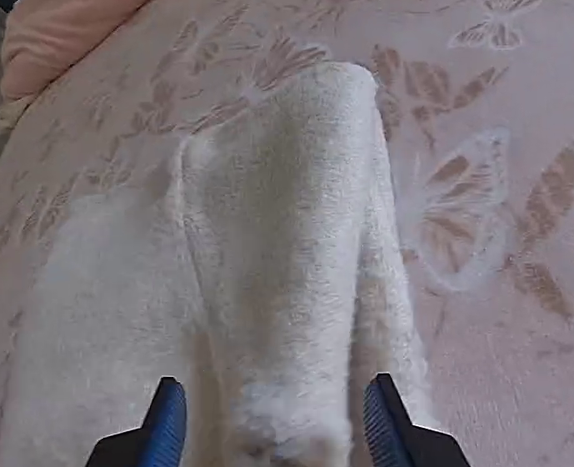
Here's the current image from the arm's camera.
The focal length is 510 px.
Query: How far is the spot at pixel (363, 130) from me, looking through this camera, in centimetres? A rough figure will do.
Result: roughly 20cm
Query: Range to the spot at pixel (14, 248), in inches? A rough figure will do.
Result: roughly 23in
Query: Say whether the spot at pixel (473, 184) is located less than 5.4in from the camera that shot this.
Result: no
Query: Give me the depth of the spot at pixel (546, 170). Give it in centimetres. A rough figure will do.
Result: roughly 21cm
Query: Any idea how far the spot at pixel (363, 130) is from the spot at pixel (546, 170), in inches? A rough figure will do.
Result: roughly 4in
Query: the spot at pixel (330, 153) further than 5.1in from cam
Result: yes
